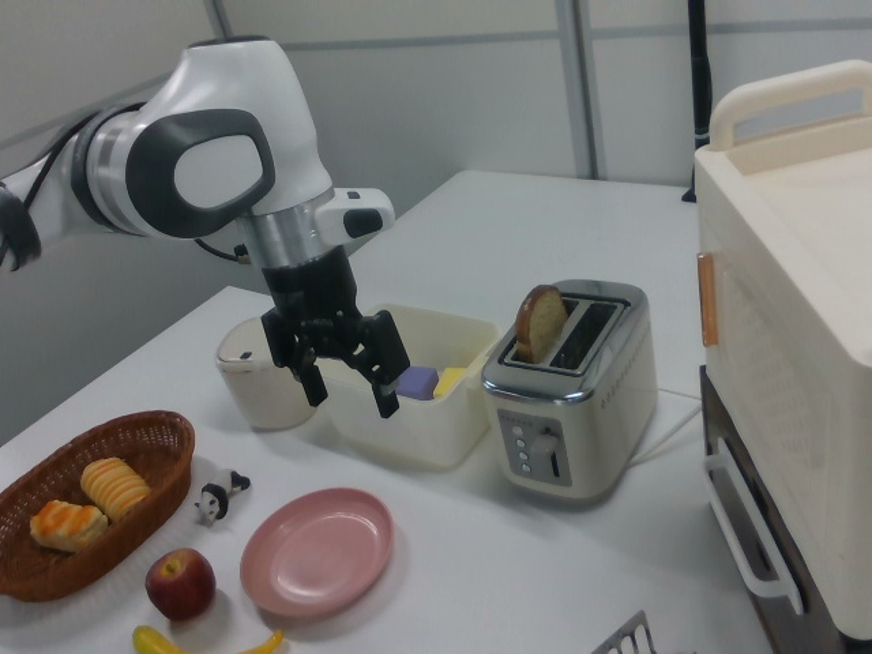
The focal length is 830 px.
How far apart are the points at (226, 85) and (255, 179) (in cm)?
7.2
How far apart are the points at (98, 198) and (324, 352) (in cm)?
23.8
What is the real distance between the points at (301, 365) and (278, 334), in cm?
3.7
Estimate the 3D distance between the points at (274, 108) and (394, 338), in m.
0.219
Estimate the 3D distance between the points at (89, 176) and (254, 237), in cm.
13.2
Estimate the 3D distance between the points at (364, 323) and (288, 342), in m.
0.128
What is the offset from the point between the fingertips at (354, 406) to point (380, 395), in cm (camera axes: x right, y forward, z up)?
2.8, -4.6, 1.4
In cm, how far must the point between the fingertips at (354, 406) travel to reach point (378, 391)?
5.9
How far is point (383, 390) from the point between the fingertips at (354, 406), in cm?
6.1
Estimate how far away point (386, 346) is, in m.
0.719
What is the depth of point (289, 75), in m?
0.650
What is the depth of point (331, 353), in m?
0.757
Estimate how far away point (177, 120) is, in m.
0.589
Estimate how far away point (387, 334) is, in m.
0.723
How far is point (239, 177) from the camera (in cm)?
60.9
